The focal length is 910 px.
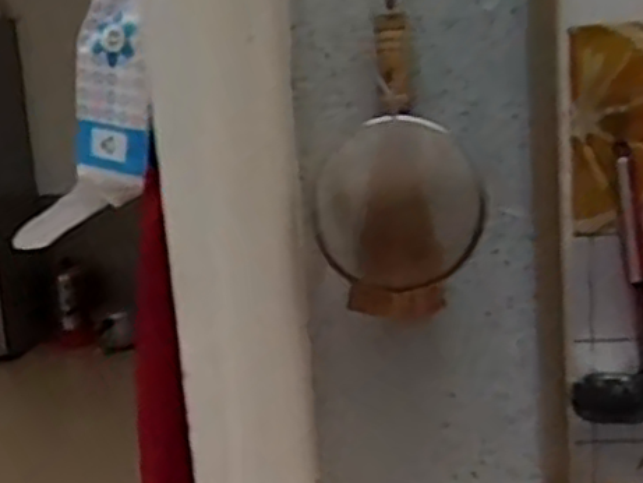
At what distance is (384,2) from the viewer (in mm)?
700

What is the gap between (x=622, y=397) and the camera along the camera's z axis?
69.2 cm

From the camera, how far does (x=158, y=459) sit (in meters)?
0.871

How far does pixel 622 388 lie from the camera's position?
67.6 centimetres

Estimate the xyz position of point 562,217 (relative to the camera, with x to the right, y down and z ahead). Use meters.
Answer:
(0.196, -0.020, 0.733)

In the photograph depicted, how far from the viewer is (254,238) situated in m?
0.707

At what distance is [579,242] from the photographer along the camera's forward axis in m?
0.728

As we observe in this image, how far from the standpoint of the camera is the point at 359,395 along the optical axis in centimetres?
78.5

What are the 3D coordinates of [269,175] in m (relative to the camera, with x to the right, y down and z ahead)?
(-0.040, -0.051, 0.705)

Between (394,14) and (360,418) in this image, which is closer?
(394,14)

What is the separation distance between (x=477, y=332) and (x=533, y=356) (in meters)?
0.050

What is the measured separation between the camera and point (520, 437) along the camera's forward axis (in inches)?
30.41

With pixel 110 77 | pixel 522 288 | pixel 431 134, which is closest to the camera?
pixel 431 134

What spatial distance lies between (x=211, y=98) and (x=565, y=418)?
389 millimetres

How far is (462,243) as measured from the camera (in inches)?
27.16

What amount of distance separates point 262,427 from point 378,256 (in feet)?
0.558

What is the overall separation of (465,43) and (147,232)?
1.103 feet

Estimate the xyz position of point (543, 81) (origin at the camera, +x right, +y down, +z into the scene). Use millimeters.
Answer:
(179, -129, 728)

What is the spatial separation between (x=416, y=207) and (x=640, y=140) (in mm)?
174

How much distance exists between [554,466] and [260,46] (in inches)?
16.90

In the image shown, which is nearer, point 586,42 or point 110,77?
point 586,42

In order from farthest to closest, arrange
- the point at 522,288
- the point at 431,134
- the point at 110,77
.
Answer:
the point at 110,77 > the point at 522,288 > the point at 431,134

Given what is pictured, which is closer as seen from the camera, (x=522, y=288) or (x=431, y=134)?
(x=431, y=134)
